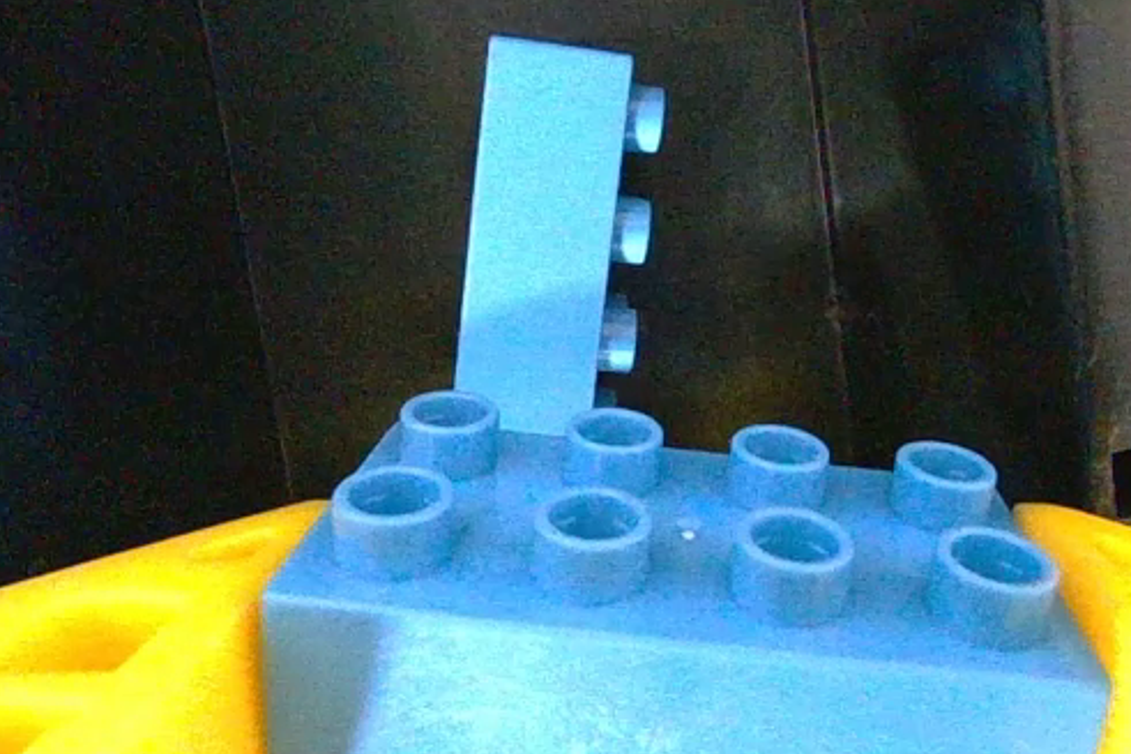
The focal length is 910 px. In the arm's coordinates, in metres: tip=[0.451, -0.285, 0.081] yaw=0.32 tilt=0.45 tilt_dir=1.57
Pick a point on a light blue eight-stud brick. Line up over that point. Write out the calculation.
Light blue eight-stud brick: at (673, 646)
Where the gripper would land: (678, 554)
Offset right in the picture ≈ -0.004 m
Offset up in the picture ≈ 0.003 m
Picture right, in the arm's axes = (cos(yaw), sin(yaw)) = (cos(0.32), sin(0.32)) = (0.949, 0.315)
Picture up, in the arm's axes = (-sin(yaw), cos(yaw)) = (-0.315, 0.949)
Move = offset right × picture right + offset up × picture up = -0.004 × (0.949, 0.315) + 0.003 × (-0.315, 0.949) = (-0.005, 0.002) m
Goal = tip + move = (0.451, -0.285) + (-0.005, 0.002) = (0.446, -0.283) m
Length of the move = √((-0.005)² + 0.002²) = 0.005 m
Lined up before the move (within 0.02 m)? 0.005 < 0.02, so yes
